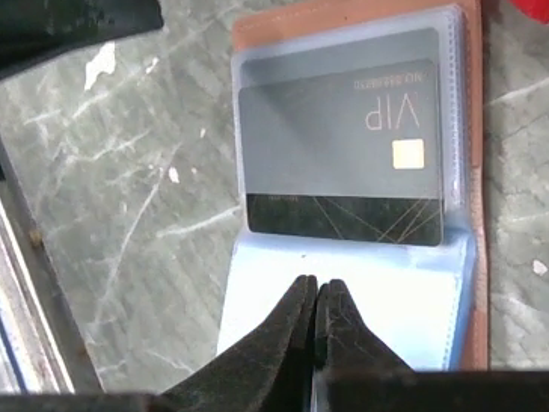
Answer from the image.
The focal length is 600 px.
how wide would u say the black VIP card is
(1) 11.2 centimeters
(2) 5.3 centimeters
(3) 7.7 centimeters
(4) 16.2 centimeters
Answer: 2
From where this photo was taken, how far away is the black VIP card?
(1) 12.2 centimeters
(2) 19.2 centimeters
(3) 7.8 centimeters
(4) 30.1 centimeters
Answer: 2
